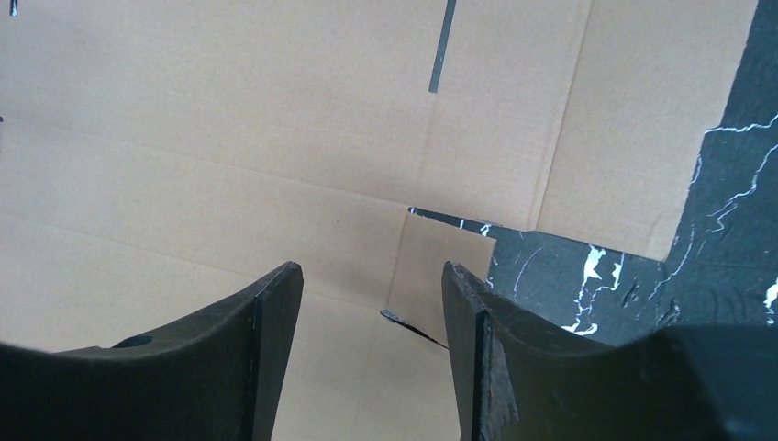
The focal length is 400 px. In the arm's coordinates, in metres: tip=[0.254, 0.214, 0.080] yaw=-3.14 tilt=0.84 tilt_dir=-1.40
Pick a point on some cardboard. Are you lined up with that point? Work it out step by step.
Cardboard: at (436, 243)
Going straight down, the gripper lands at: (395, 251)
Offset right in the image ≈ 0.022 m
Offset up in the image ≈ 0.005 m
Image right, in the arm's axes = (cos(yaw), sin(yaw)) = (cos(-3.14), sin(-3.14)) = (-1.000, -0.002)
Image up, in the arm's axes = (-sin(yaw), cos(yaw)) = (0.002, -1.000)
Move = offset right × image right + offset up × image up = 0.022 × (-1.000, -0.002) + 0.005 × (0.002, -1.000) = (-0.022, -0.005) m
Goal = tip + move = (0.254, 0.214) + (-0.022, -0.005) = (0.232, 0.209) m
Distance to move = √((-0.022)² + (-0.005)²) = 0.023 m
Lined up (within 0.02 m)? 0.023 ≥ 0.02, so no
